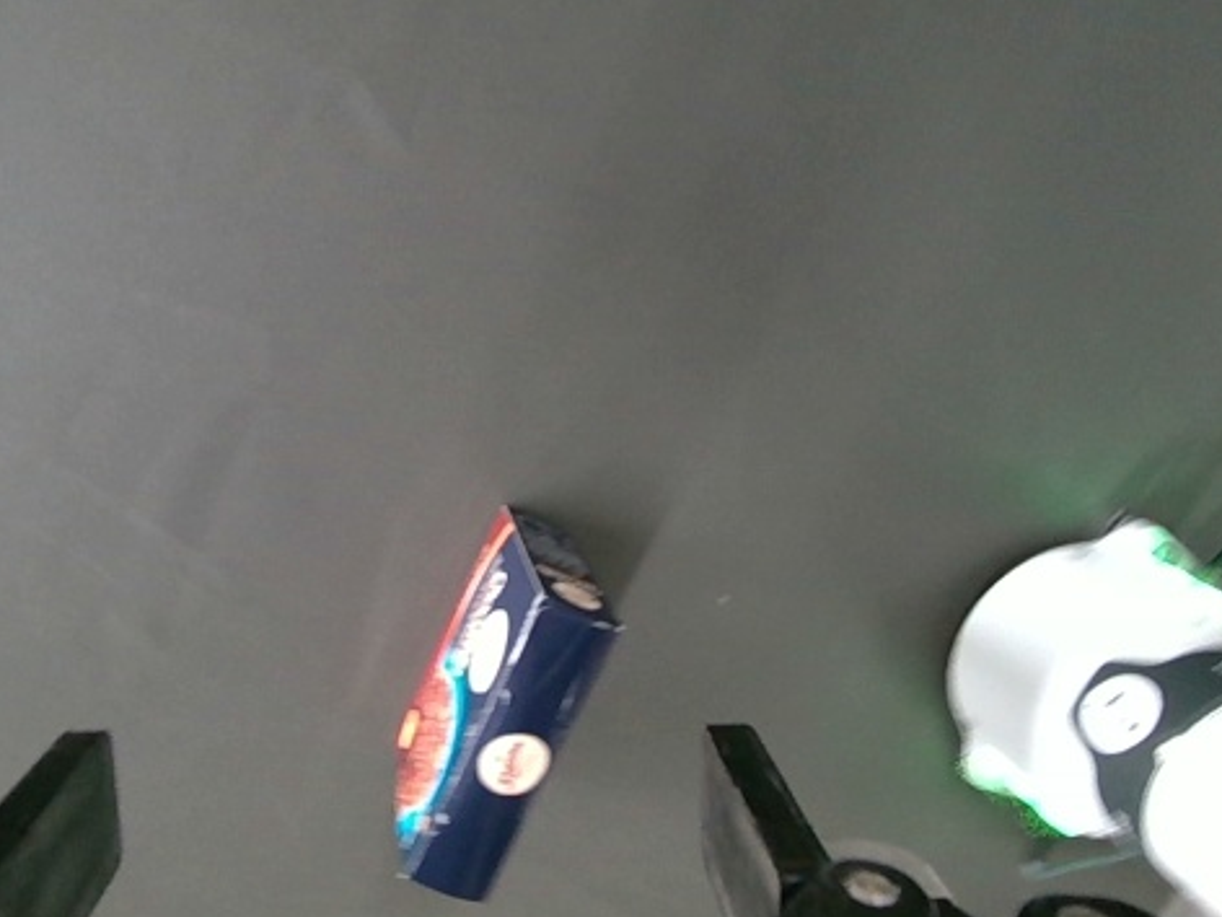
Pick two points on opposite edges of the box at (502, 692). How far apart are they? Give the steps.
True span ≈ 18.0 cm
Edges: (415, 882), (571, 543)
Span in the image = √((571 - 415)² + (882 - 543)²) = 373 px
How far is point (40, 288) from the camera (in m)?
0.50
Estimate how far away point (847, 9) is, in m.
0.52
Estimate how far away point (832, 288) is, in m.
0.56
